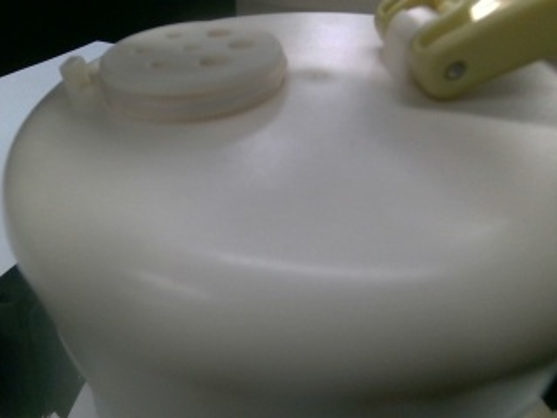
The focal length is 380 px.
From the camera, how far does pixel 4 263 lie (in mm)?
175

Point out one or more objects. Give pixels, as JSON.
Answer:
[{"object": "cream container", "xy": [300, 229]}]

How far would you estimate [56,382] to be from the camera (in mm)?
63

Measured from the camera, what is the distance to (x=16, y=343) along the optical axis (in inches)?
2.29

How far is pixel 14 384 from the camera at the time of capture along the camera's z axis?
58 millimetres

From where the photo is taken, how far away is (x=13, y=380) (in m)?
0.06

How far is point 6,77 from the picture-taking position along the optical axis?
363mm
